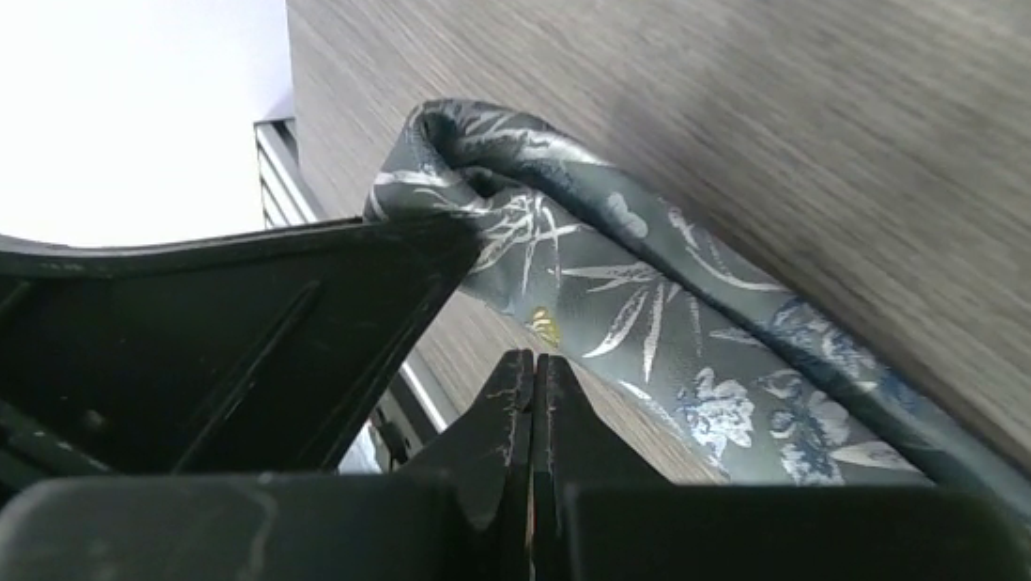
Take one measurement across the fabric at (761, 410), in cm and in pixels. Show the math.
True span ≈ 3.6 cm
Endpoints: (719, 470), (828, 318)
Span in the image = sqrt((828 - 719)^2 + (470 - 318)^2) = 187 px
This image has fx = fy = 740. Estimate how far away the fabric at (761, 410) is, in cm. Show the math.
Distance = focal length * true span / span in the image = 740 * 3.6 / 187 = 14.2 cm
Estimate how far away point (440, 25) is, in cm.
23.6
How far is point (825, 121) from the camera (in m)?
0.128
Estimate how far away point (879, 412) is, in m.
0.128
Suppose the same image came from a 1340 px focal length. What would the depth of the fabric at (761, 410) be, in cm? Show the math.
Distance = focal length * true span / span in the image = 1340 * 3.6 / 187 = 25.8 cm
